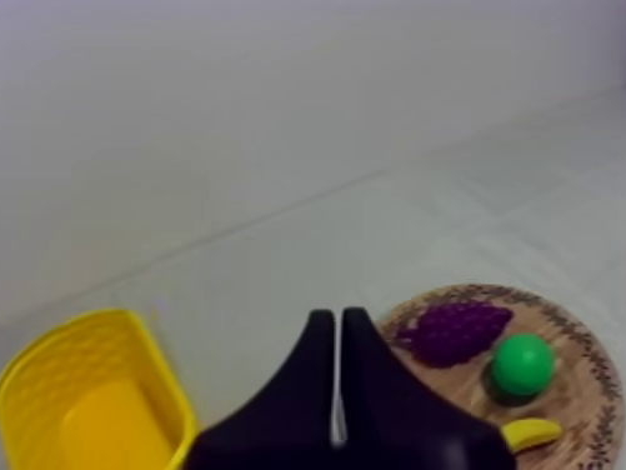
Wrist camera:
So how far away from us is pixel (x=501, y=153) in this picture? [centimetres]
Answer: 89
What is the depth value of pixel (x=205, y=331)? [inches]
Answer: 25
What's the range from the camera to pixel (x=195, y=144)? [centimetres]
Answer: 66
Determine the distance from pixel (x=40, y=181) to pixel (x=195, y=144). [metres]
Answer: 0.22
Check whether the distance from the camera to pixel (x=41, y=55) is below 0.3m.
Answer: No
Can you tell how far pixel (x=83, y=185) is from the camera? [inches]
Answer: 24
